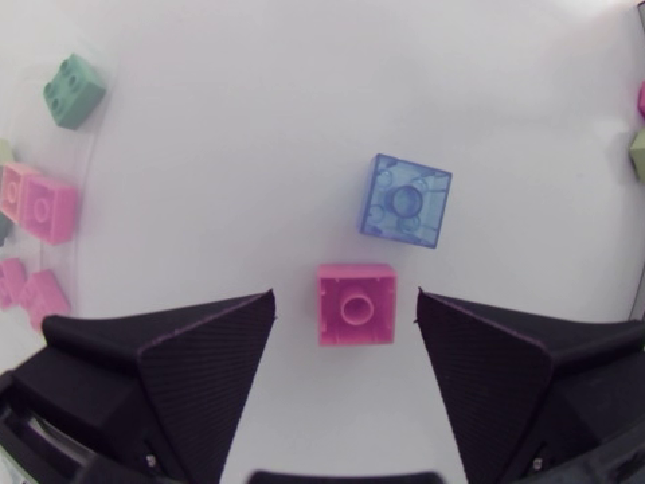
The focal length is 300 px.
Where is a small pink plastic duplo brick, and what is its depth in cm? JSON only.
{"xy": [358, 303], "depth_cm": 11.0}
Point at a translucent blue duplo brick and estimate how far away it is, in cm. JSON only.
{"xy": [406, 202], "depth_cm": 11.6}
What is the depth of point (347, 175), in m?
0.135
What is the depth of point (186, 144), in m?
0.129
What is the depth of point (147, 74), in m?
0.124
